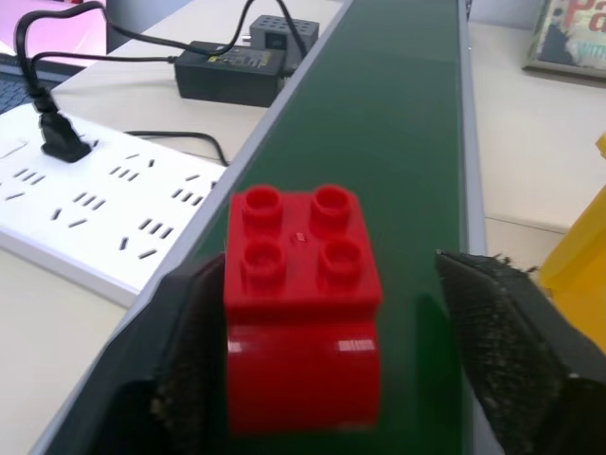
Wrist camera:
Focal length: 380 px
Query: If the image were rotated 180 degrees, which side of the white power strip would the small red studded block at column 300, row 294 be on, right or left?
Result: Left.
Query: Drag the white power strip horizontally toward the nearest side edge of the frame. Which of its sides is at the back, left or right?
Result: Right.
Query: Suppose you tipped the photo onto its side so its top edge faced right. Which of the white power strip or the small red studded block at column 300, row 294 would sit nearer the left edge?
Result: The small red studded block.
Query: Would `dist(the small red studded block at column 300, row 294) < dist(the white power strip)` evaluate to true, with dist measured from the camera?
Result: Yes.
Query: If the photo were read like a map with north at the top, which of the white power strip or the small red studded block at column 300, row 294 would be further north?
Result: The white power strip.
